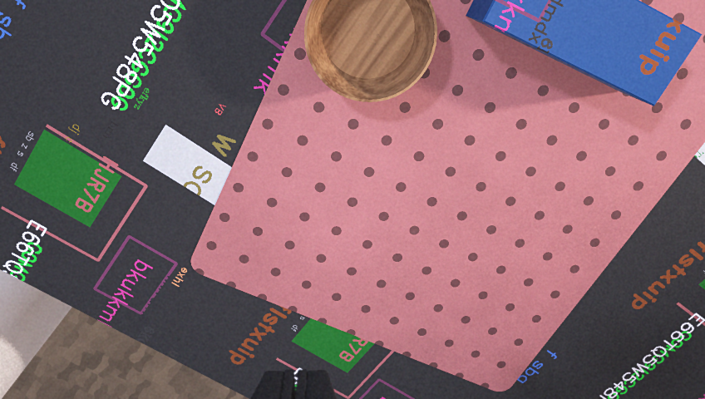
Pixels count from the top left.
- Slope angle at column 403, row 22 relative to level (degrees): 0°
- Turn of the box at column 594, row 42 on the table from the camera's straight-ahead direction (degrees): 61°
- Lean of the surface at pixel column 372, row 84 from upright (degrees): 21°
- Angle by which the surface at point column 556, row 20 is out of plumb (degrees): 90°
